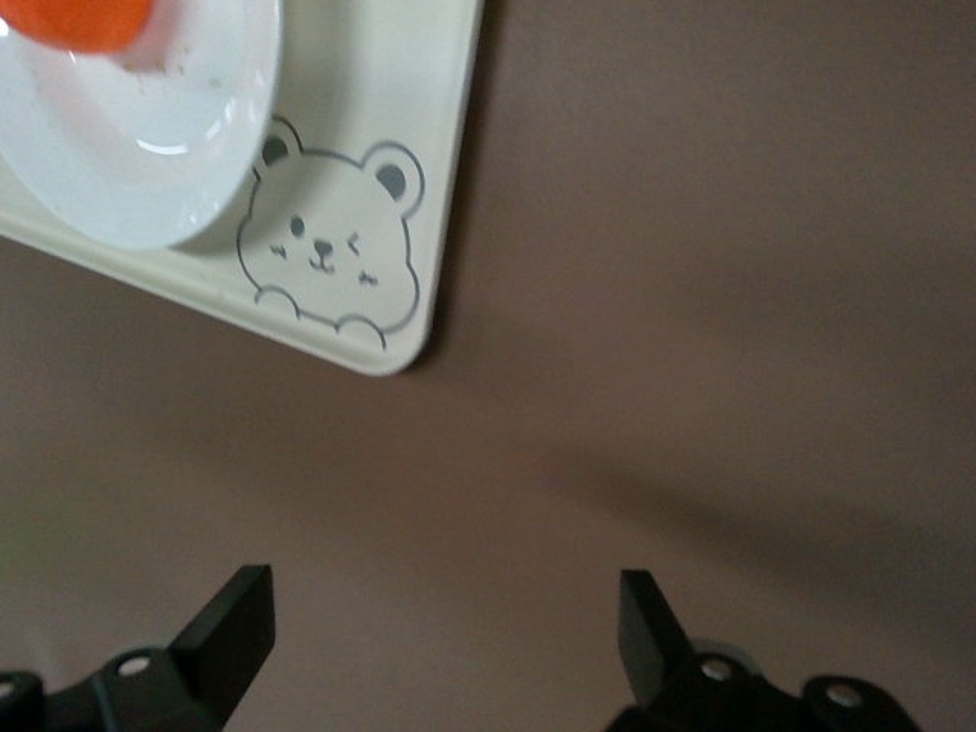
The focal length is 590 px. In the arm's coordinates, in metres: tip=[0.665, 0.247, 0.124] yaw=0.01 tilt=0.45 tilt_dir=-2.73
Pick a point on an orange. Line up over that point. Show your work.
Orange: pixel (86, 26)
Where the gripper would land: (569, 432)
Offset right in the picture ~ -0.223 m
Offset up in the picture ~ 0.181 m
Picture right, in the arm's axes = (cos(yaw), sin(yaw)) = (cos(0.01), sin(0.01)) = (1.000, 0.010)
Picture up, in the arm's axes = (-sin(yaw), cos(yaw)) = (-0.010, 1.000)
Move = offset right * picture right + offset up * picture up = -0.223 * (1.000, 0.010) + 0.181 * (-0.010, 1.000) = (-0.225, 0.179) m
Goal = tip + move = (0.665, 0.247) + (-0.225, 0.179) = (0.440, 0.426) m
Distance to move = sqrt((-0.225)**2 + 0.179**2) = 0.288 m
Lined up to begin with (within 0.02 m)? 0.288 >= 0.02, so no
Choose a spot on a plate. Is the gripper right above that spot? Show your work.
Plate: pixel (138, 141)
Where the gripper would land: (569, 432)
Offset right in the picture ~ -0.237 m
Offset up in the picture ~ 0.134 m
Picture right, in the arm's axes = (cos(yaw), sin(yaw)) = (cos(0.01), sin(0.01)) = (1.000, 0.010)
Picture up, in the arm's axes = (-sin(yaw), cos(yaw)) = (-0.010, 1.000)
Move = offset right * picture right + offset up * picture up = -0.237 * (1.000, 0.010) + 0.134 * (-0.010, 1.000) = (-0.238, 0.132) m
Goal = tip + move = (0.665, 0.247) + (-0.238, 0.132) = (0.427, 0.379) m
Distance to move = sqrt((-0.238)**2 + 0.132**2) = 0.272 m
Lined up (within 0.02 m)? 0.272 >= 0.02, so no
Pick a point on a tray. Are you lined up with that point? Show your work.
Tray: pixel (321, 260)
Where the gripper would land: (569, 432)
Offset right in the picture ~ -0.126 m
Offset up in the picture ~ 0.074 m
Picture right, in the arm's axes = (cos(yaw), sin(yaw)) = (cos(0.01), sin(0.01)) = (1.000, 0.010)
Picture up, in the arm's axes = (-sin(yaw), cos(yaw)) = (-0.010, 1.000)
Move = offset right * picture right + offset up * picture up = -0.126 * (1.000, 0.010) + 0.074 * (-0.010, 1.000) = (-0.127, 0.073) m
Goal = tip + move = (0.665, 0.247) + (-0.127, 0.073) = (0.538, 0.320) m
Distance to move = sqrt((-0.127)**2 + 0.073**2) = 0.146 m
Lined up (within 0.02 m)? 0.146 >= 0.02, so no
